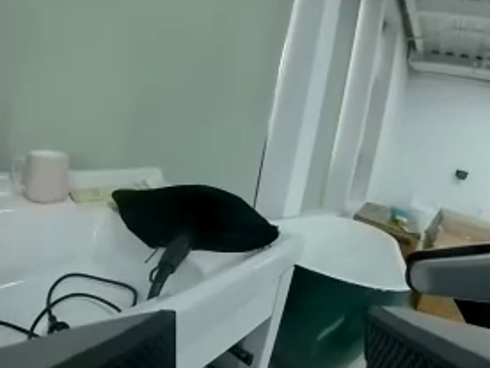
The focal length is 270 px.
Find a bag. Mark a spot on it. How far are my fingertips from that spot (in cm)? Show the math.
Where the fingertips would meet: pixel (287, 303), depth ≈ 11.0 cm
Bag: pixel (196, 212), depth ≈ 46.6 cm
Forward = object depth - fingertip depth = 46.6 - 11.0 = 35.6 cm
Right of the fingertips ≈ -13.7 cm
Down from the fingertips ≈ 0.4 cm
Distance = √(forward² + right² + down²) = √(35.6² + (-13.7)² + 0.4²) = 38.1 cm
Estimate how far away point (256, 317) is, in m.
0.431
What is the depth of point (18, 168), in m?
0.450
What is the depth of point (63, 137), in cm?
61.3
